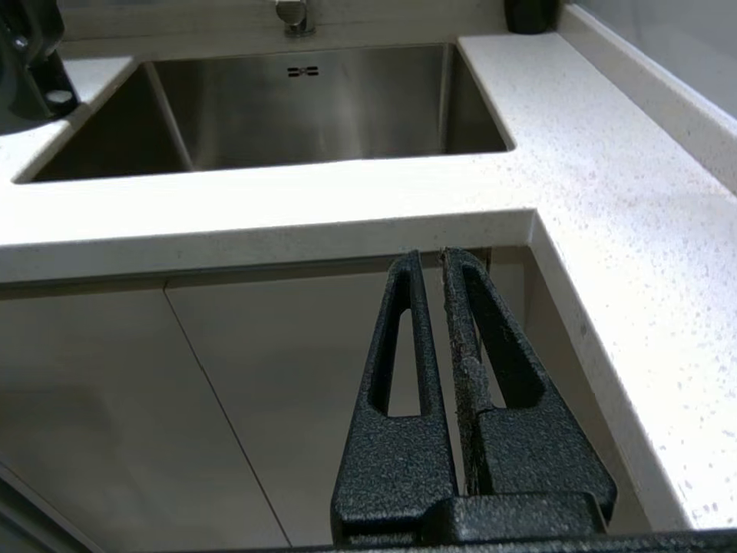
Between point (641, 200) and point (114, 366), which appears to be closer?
point (641, 200)

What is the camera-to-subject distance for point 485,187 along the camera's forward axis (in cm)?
44.5

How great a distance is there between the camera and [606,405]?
0.29 m

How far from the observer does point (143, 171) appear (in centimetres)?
76.6

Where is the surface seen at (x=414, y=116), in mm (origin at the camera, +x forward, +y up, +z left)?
(867, 282, -83)

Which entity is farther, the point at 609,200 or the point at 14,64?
the point at 14,64

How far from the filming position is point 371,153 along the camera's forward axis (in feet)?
3.00

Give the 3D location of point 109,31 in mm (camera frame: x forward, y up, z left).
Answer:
(869, 418, 439)

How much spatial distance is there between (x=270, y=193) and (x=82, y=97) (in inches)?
15.25

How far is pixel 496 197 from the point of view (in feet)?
1.42

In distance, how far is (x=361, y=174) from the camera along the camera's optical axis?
474mm

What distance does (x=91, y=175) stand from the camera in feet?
2.09

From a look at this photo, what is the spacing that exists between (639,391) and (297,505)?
2.263 ft

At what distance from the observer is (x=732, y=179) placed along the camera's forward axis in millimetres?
411

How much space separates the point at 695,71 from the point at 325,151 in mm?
597

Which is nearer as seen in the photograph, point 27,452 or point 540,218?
point 540,218

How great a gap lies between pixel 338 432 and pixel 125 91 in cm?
58.4

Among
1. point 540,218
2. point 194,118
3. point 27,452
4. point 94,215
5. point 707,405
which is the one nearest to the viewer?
point 707,405

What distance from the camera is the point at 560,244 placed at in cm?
37.7

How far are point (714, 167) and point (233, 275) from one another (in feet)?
1.50

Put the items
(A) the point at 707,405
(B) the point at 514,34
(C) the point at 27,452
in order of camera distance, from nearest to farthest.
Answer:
(A) the point at 707,405
(C) the point at 27,452
(B) the point at 514,34

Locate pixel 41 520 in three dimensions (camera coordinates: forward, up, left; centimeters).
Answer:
(79.0, -37.6, 50.3)

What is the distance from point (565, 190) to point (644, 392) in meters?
0.21
